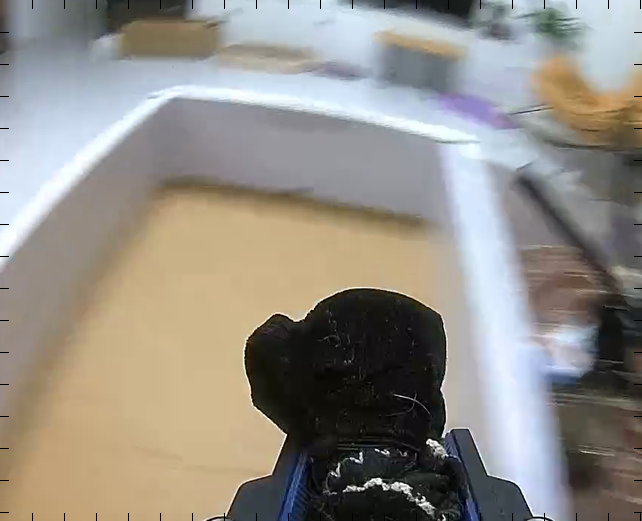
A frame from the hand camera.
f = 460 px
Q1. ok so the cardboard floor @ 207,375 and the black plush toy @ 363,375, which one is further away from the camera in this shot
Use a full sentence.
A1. Of the cardboard floor @ 207,375 and the black plush toy @ 363,375, the one sitting further away is the cardboard floor.

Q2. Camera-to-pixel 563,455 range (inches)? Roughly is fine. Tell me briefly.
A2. The distance between the lens and pixel 563,455 is 10 inches.

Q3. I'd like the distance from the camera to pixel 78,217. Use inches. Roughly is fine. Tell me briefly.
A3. From the lens, pixel 78,217 is about 13 inches away.

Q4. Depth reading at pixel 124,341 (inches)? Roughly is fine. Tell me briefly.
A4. The camera sees pixel 124,341 at a depth of 12 inches.

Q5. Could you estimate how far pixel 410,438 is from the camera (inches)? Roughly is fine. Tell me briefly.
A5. From the lens, pixel 410,438 is about 4 inches away.

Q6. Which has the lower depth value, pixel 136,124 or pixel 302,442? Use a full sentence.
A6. Of pixel 136,124 and pixel 302,442, the lower depth value goes to pixel 302,442.

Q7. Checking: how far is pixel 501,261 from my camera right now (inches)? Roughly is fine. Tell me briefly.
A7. Pixel 501,261 sits 10 inches from the camera.

